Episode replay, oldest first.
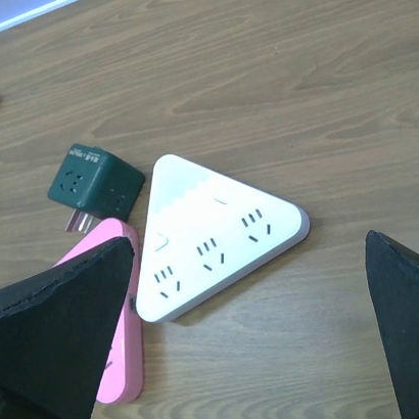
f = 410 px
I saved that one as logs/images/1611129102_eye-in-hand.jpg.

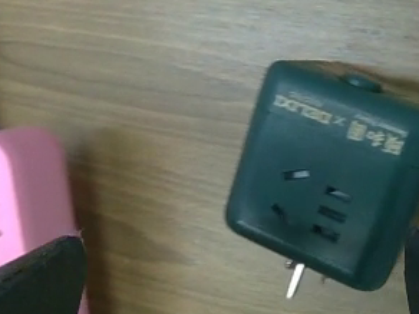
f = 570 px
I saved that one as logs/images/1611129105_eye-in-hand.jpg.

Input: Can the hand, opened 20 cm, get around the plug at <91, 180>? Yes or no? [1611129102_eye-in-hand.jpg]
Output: Yes
